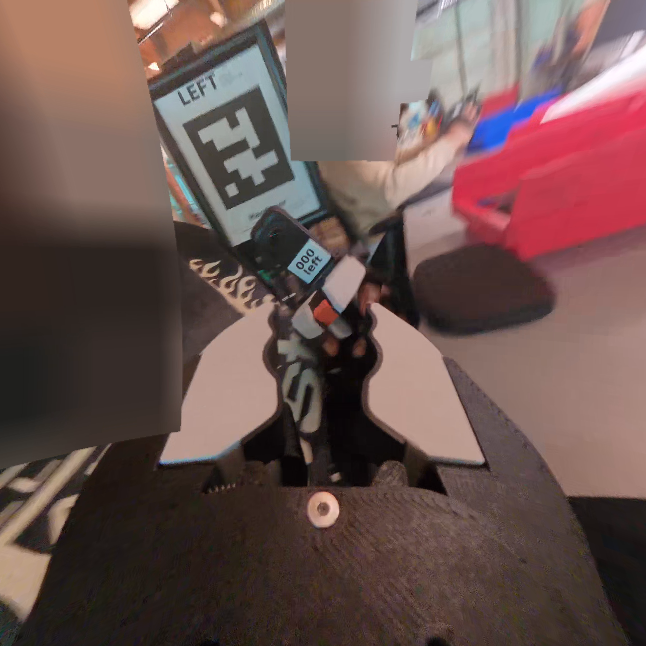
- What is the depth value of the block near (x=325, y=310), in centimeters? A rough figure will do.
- 16 cm
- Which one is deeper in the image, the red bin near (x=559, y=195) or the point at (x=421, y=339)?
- the red bin near (x=559, y=195)
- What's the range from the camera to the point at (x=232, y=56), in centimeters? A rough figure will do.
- 44 cm
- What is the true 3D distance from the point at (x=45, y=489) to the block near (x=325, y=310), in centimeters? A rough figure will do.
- 18 cm
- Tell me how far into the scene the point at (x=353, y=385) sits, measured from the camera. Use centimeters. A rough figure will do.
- 26 cm
